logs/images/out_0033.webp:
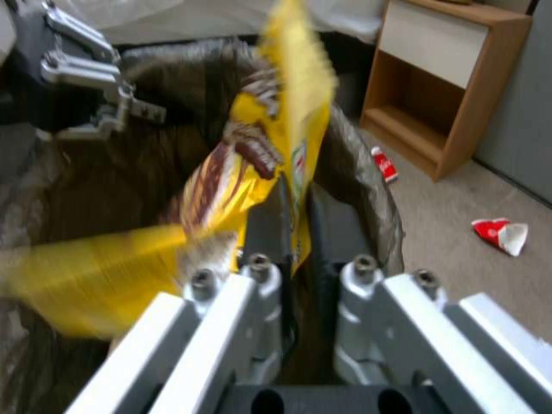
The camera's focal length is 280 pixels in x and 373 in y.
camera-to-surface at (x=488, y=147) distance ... 1194 millimetres
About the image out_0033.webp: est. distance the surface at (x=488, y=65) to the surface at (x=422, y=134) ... 317 millimetres
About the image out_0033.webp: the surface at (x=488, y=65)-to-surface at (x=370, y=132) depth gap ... 381 millimetres
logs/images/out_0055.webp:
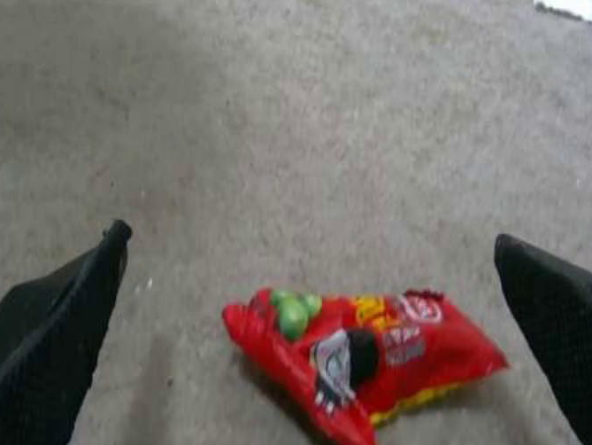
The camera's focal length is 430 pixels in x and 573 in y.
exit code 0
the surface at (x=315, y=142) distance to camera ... 205 millimetres
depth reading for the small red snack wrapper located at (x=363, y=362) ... 117 millimetres
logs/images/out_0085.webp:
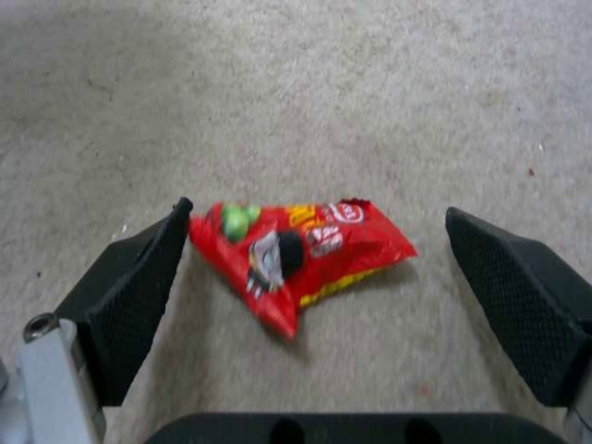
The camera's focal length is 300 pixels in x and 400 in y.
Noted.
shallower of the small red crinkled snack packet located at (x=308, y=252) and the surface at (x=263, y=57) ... the small red crinkled snack packet located at (x=308, y=252)
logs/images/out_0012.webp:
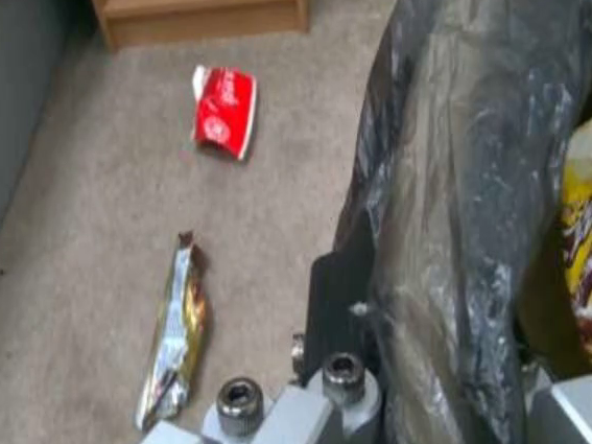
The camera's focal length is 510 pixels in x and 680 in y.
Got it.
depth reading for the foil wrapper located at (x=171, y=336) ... 646 millimetres
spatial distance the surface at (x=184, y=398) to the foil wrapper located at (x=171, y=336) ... 66 millimetres
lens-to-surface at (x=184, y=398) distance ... 607 millimetres
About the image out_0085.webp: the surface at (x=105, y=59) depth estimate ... 199 millimetres
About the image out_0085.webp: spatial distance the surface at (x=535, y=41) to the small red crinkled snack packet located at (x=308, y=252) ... 218 millimetres
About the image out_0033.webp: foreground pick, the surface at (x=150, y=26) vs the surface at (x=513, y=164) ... the surface at (x=150, y=26)
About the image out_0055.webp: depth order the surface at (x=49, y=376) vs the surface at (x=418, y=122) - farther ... the surface at (x=418, y=122)
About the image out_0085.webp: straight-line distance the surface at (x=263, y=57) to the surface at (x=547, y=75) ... 181 millimetres
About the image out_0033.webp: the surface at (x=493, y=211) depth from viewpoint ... 1008 millimetres
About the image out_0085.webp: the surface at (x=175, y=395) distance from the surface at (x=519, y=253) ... 110 millimetres
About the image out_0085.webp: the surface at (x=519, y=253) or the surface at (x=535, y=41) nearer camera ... the surface at (x=519, y=253)
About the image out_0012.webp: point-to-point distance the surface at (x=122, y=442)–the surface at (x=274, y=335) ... 197 millimetres
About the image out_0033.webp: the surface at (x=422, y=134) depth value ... 1207 millimetres
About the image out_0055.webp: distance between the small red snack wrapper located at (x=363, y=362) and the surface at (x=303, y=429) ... 23 millimetres
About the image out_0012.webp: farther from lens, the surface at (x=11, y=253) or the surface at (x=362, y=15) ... the surface at (x=362, y=15)
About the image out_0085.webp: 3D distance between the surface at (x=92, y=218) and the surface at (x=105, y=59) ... 112 millimetres
